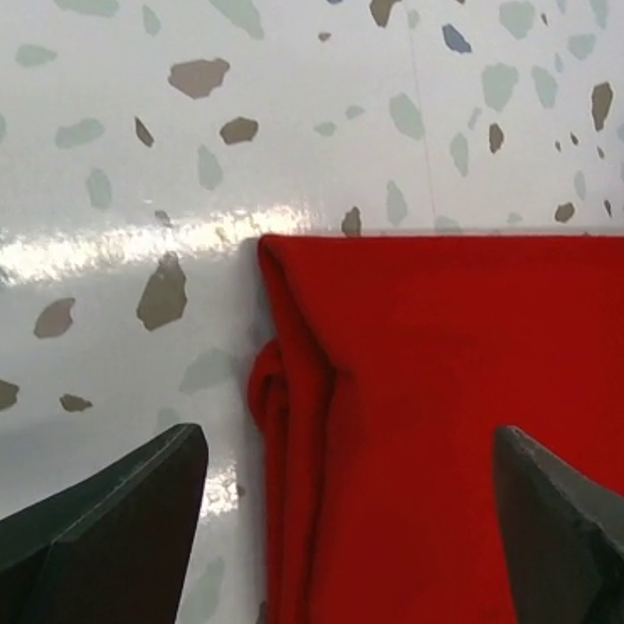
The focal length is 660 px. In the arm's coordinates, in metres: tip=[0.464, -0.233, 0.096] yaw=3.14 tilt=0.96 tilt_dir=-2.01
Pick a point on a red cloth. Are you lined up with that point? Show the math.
Red cloth: at (414, 345)
Where the gripper would land if it went straight down: (224, 400)
Offset right in the image ≈ 0.065 m
Offset up in the image ≈ 0.018 m
Image right, in the arm's axes = (cos(yaw), sin(yaw)) = (cos(3.14), sin(3.14)) = (-1.000, 0.002)
Image up, in the arm's axes = (-sin(yaw), cos(yaw)) = (-0.002, -1.000)
Move = offset right × image right + offset up × image up = 0.065 × (-1.000, 0.002) + 0.018 × (-0.002, -1.000) = (-0.065, -0.018) m
Target = tip + move = (0.464, -0.233) + (-0.065, -0.018) = (0.399, -0.251) m
Length of the move = √((-0.065)² + (-0.018)²) = 0.067 m
Lined up (within 0.02 m)? 0.067 ≥ 0.02, so no
